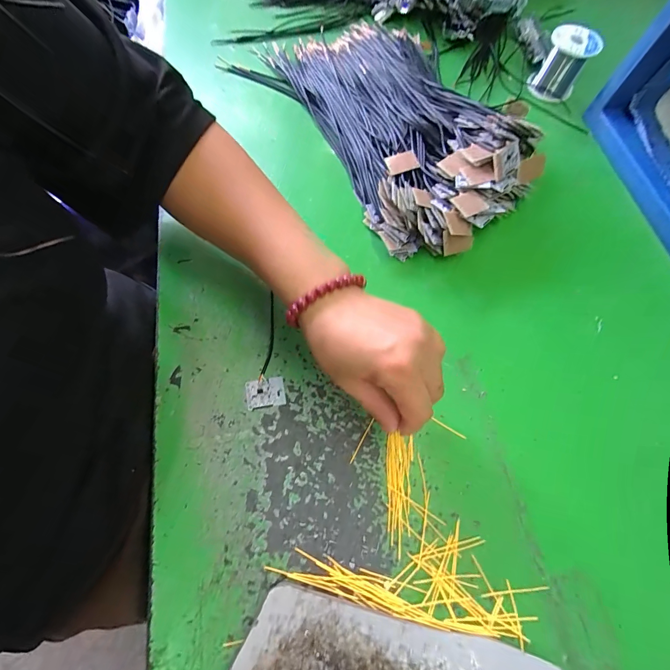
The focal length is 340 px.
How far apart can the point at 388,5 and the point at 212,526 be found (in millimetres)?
734

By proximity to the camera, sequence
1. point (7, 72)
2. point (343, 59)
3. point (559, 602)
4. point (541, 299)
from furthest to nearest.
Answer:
point (343, 59) → point (541, 299) → point (559, 602) → point (7, 72)

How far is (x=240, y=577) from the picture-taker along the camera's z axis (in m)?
0.24

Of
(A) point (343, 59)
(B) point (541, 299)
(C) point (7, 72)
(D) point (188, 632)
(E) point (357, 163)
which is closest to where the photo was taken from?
(C) point (7, 72)

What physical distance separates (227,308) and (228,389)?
0.260ft

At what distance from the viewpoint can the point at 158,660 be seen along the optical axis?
222 millimetres

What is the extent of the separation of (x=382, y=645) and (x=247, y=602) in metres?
0.10

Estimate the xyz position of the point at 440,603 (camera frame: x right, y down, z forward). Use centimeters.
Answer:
(7.6, 19.3, 24.5)

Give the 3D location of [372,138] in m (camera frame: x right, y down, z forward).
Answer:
(0.043, -0.226, 0.394)

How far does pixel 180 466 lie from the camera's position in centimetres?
26.9

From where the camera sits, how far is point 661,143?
1.388 ft

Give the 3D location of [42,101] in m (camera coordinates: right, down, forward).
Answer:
(-0.179, -0.144, 0.210)

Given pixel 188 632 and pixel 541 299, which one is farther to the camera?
pixel 541 299

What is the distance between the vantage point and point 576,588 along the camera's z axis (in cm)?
25.9

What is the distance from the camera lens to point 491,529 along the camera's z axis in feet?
0.88

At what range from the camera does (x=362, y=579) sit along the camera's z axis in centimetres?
24.8

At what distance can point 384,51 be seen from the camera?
0.49 m

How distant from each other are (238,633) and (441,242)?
1.175 ft

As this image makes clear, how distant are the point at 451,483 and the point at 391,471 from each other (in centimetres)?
5.0

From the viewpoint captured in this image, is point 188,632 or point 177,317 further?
point 177,317

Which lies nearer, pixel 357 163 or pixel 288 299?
pixel 288 299

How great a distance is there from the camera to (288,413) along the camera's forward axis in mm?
291

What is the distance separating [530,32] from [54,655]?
1481mm
